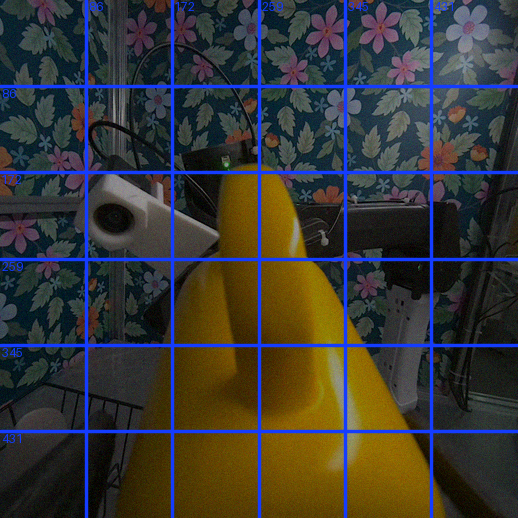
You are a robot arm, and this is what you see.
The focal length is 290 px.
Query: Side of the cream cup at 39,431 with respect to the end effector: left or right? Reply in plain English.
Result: The cream cup at 39,431? left.
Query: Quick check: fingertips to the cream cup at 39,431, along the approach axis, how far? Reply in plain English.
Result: 197 millimetres from the fingertips.
